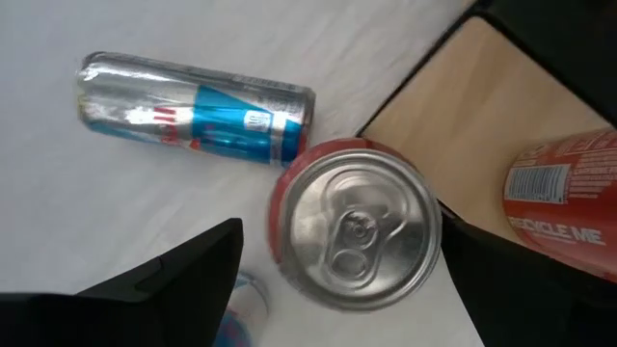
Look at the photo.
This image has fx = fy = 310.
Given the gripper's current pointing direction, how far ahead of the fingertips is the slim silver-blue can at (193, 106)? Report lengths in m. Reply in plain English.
The remaining forward travel before the fingers are even with the slim silver-blue can at (193, 106) is 0.084 meters.

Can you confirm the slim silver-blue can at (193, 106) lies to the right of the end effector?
no

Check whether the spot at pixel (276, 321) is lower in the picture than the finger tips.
Yes.

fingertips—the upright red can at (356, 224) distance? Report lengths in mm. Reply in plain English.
The gap from the gripper tips to the upright red can at (356, 224) is around 8 millimeters.

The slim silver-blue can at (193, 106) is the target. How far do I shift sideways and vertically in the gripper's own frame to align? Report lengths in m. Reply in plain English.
Aligning the claw with the slim silver-blue can at (193, 106) in the gripper's frame takes 0.078 meters left and 0.032 meters up.

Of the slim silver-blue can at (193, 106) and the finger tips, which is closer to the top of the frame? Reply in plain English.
The slim silver-blue can at (193, 106) is closer to the top edge than the finger tips.

